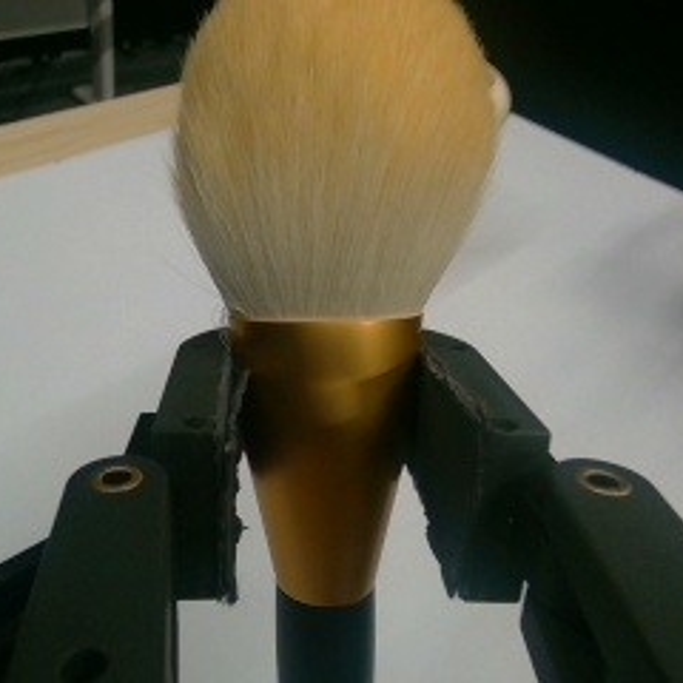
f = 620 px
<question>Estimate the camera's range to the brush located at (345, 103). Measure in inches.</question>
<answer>Approx. 2.9 inches</answer>
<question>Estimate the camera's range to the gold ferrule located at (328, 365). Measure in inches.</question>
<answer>Approx. 3.3 inches</answer>
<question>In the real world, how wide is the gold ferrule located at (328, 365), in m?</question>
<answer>Approx. 0.022 metres</answer>
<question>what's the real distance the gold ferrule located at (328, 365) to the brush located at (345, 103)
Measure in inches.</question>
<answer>Approx. 1.3 inches</answer>
